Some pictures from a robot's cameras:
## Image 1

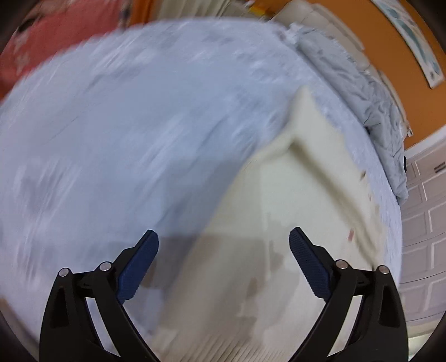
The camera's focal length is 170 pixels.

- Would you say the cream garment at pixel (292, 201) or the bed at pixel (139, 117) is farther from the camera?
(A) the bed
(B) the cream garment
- B
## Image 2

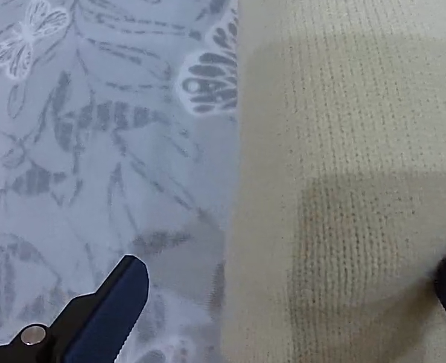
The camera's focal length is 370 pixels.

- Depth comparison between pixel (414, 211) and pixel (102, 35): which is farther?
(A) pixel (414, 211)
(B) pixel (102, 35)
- B
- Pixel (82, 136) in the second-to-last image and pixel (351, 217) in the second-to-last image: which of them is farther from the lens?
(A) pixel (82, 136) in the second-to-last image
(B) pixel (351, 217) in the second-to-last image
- B
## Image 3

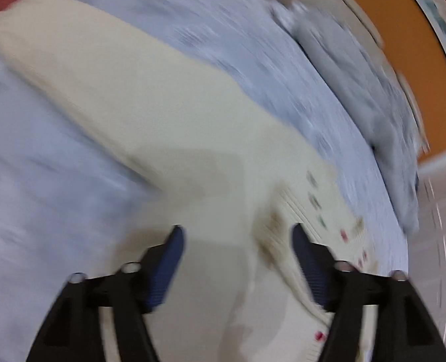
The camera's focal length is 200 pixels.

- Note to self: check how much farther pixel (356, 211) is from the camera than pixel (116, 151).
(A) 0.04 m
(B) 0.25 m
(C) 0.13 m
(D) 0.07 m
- B
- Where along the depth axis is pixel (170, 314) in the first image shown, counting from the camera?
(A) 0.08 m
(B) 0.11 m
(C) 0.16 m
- B
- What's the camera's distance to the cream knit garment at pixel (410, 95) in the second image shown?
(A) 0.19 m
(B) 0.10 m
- B
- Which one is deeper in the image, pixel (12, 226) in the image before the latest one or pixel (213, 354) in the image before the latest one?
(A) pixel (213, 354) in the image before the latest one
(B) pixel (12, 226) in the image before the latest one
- B
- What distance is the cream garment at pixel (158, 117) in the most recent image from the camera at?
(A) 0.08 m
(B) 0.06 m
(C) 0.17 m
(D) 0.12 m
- C
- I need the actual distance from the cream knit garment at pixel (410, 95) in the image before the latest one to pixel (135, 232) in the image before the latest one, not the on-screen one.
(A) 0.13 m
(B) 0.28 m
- A
